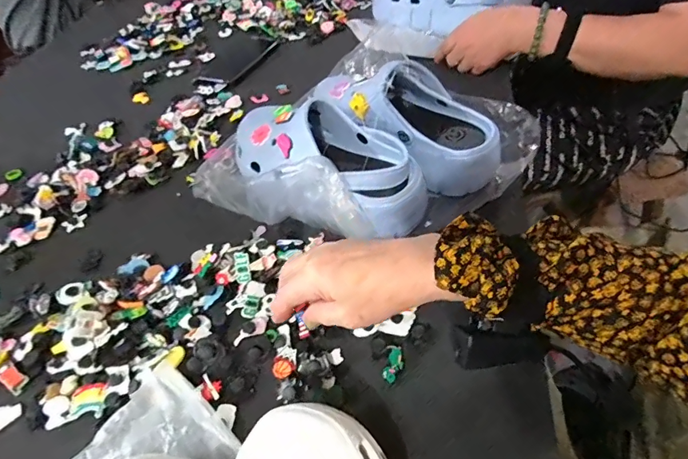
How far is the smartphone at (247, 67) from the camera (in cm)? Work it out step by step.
Edges: (193, 83), (280, 42)
Real size across the view ≈ 17.7 cm
Size in the image = √((280 - 193)² + (83 - 42)²) = 96 px
Focal length ≈ 420 px
Depth = focal length · real size / size in the image = 420 · 17.7 / 96 = 77.4 cm
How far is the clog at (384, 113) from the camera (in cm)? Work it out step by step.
Edges: (347, 71), (485, 185)
Real size across the view ≈ 21.6 cm
Size in the image = √((485 - 347)² + (185 - 71)²) = 179 px
Depth = focal length · real size / size in the image = 420 · 21.6 / 179 = 50.7 cm
